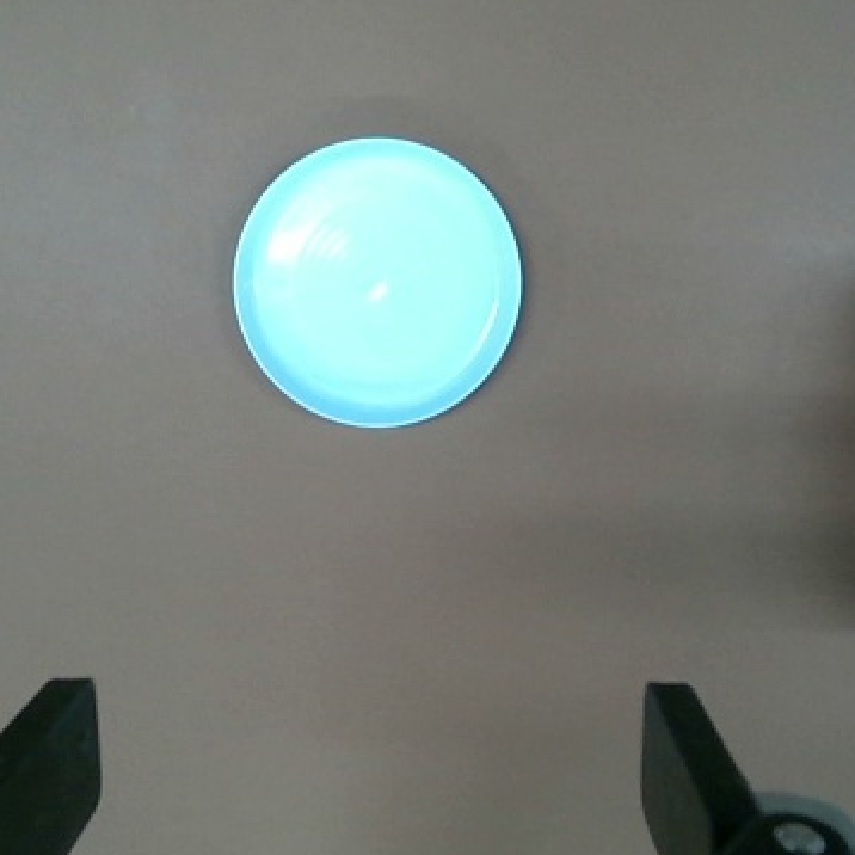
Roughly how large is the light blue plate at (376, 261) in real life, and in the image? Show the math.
Actual size ≈ 18.5 cm
Edge pixels: (378, 139), (378, 426)
Apparent size = 426 − 139 = 287 px
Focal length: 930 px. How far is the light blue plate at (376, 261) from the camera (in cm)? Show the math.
Distance = focal length × actual size / apparent size = 930 × 18.5 / 287 = 59.9 cm
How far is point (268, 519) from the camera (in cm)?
63.0
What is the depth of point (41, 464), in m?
0.63
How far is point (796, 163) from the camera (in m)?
0.61
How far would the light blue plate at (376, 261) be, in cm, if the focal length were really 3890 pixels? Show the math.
Distance = focal length × actual size / apparent size = 3890 × 18.5 / 287 = 250.7 cm
